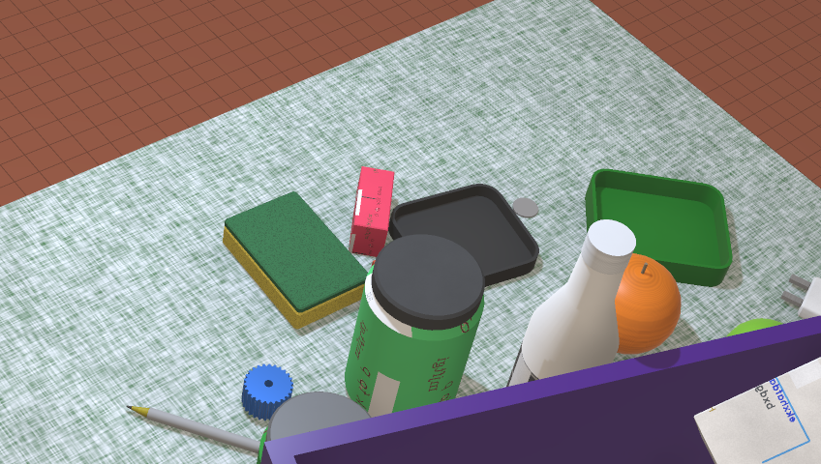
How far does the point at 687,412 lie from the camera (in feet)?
3.248

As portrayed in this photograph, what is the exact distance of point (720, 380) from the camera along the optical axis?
0.974 metres

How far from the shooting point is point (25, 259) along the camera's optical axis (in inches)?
44.35

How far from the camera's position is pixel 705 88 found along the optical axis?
284.0cm

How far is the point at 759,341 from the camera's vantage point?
37.91 inches

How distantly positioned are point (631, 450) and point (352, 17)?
190.2 centimetres

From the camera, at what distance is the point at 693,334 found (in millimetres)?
1189

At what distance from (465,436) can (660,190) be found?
1.477 ft

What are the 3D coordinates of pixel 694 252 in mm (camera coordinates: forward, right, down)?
(1247, 235, 17)

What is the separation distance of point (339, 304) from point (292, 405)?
19.3cm

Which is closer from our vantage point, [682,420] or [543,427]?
[543,427]

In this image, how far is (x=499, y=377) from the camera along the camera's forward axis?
1.126 metres

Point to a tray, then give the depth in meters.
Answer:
[666,221], 1.267 meters

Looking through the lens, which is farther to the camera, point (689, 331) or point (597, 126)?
point (597, 126)

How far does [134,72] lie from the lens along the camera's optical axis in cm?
260.3

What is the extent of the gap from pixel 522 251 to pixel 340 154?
0.175 meters

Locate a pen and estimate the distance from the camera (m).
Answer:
(197, 428), 1.041 m

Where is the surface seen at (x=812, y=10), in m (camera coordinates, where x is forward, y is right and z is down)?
(3.072, 0.819, -0.452)

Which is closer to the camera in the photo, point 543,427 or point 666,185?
point 543,427
